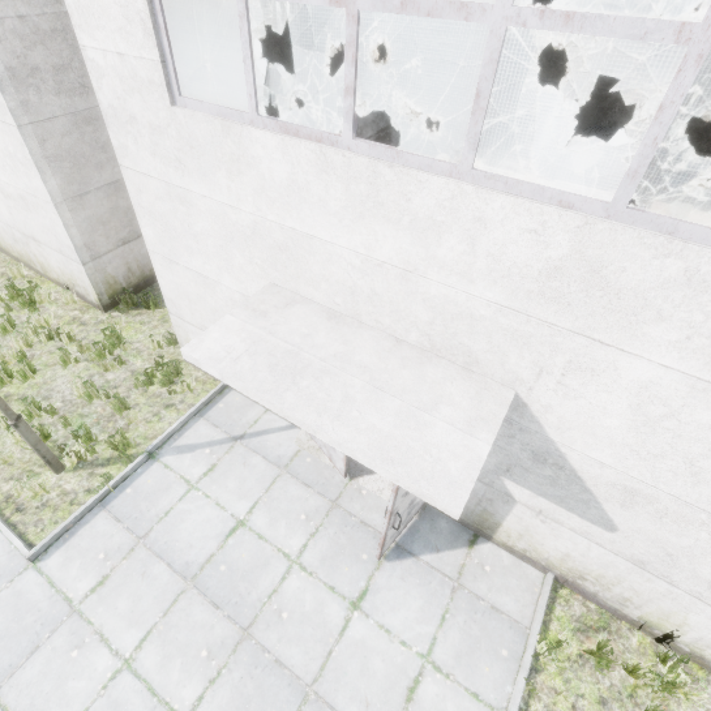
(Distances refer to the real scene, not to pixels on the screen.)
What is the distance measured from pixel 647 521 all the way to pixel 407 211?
3.94 metres

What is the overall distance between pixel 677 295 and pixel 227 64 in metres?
6.61

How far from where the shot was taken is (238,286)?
580 centimetres

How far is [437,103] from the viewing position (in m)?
13.4

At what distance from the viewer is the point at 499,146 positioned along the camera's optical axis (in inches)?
582

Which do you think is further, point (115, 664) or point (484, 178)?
point (115, 664)

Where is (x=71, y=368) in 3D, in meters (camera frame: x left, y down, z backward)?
(5.66, 0.25, -8.06)

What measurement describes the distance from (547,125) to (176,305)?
16438 mm

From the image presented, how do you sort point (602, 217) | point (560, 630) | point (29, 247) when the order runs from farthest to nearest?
point (29, 247)
point (560, 630)
point (602, 217)

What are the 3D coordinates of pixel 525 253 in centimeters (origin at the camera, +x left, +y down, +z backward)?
(-135, -83, -339)

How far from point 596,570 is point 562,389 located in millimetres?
2891

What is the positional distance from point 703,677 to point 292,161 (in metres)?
7.62

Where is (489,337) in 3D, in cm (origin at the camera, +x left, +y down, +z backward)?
(-128, -18, -407)

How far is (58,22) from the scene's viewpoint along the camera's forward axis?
6.30m

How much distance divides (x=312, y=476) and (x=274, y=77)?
22.4 ft

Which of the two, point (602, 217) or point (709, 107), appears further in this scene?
point (709, 107)

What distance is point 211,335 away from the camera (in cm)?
459

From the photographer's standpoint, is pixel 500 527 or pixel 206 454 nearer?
pixel 500 527

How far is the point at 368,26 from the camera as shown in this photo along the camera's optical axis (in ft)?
28.5

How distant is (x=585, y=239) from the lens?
3.10m

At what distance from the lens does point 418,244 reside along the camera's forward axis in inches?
152

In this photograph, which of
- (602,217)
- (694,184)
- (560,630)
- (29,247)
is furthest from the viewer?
(694,184)

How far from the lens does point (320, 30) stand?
7.52 metres
